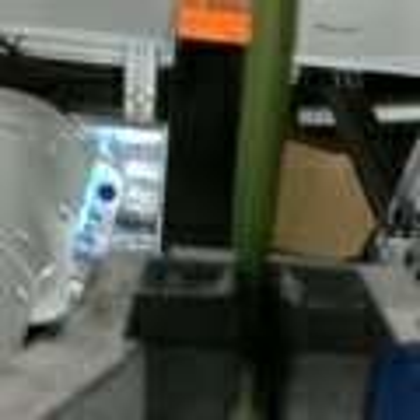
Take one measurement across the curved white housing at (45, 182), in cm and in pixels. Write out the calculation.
Physical size ≈ 17.6 cm
Endpoints: (45, 103), (45, 320)
Size in the image = 320 − 103 = 217 px
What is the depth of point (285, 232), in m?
1.259
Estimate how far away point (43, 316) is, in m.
0.447
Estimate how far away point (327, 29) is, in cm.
27.4
